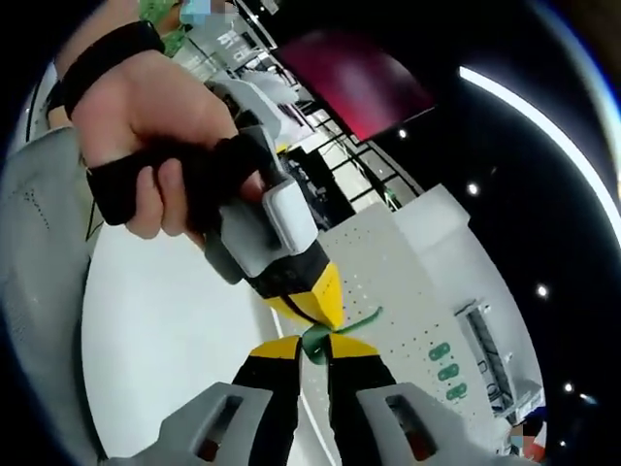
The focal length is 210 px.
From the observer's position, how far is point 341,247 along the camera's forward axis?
0.487 m

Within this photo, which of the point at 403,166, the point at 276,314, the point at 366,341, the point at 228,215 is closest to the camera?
the point at 228,215

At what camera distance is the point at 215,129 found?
0.261 ft

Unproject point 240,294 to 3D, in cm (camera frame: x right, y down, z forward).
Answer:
(-16.3, 12.1, 42.4)

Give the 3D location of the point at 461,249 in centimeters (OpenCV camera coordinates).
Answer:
(206.7, 14.0, 233.5)

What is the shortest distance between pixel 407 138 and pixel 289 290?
13.677 feet

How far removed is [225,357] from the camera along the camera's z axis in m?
0.283

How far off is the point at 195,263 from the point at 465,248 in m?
3.075

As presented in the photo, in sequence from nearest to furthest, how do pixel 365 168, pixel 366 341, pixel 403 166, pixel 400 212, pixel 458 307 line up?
pixel 366 341, pixel 458 307, pixel 400 212, pixel 403 166, pixel 365 168

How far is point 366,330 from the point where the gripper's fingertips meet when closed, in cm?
30.0

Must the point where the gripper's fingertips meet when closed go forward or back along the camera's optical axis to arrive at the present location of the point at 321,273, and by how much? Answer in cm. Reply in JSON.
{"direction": "back", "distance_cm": 1.8}

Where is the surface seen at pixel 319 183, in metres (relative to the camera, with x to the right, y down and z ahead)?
(0.089, -0.857, 3.006)

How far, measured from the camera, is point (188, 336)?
246mm

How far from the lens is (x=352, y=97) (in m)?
0.527

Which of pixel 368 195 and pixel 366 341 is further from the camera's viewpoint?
pixel 368 195

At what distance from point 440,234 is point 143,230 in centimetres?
288.9

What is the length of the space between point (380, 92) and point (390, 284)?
0.579 metres

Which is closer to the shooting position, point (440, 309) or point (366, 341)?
point (440, 309)

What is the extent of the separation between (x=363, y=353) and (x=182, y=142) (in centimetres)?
13.1

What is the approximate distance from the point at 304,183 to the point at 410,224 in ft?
5.107

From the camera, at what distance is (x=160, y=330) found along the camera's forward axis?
0.206 m

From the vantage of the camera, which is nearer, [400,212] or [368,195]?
[400,212]

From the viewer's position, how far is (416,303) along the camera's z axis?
1.172 feet

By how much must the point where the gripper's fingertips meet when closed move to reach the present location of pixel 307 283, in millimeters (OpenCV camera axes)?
(-15, -33, -25)

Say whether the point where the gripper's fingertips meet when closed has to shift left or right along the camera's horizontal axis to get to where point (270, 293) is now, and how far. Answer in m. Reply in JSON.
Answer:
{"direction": "left", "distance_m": 0.038}

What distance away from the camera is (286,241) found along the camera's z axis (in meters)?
0.090

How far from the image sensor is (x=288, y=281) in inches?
4.19
